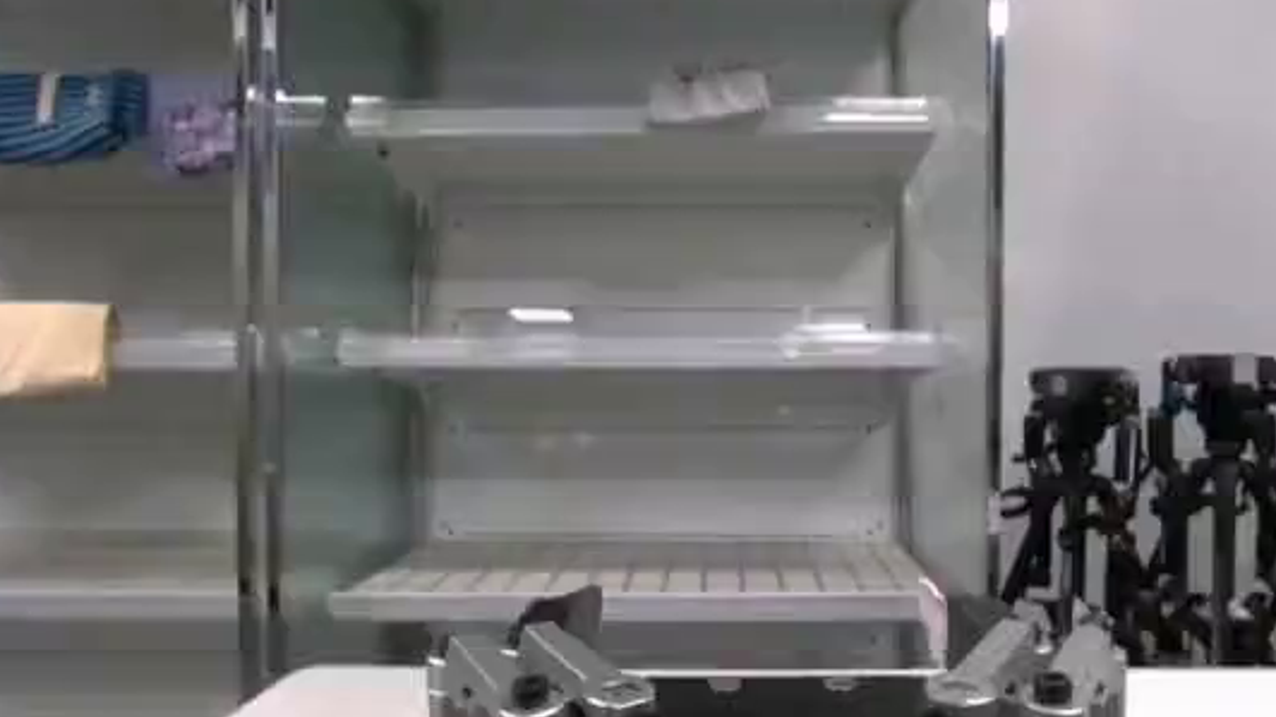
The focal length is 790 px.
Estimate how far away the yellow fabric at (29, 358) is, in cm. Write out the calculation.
Physical span ~ 13.4 cm
Endpoints: (29, 303), (29, 394)
Span in pixels = 394 - 303 = 91 px
Distance = focal length * physical span / span in pixels = 790 * 13.4 / 91 = 116.3 cm
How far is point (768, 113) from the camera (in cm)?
114.8
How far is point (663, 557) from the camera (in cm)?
133.0
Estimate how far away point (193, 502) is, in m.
1.473
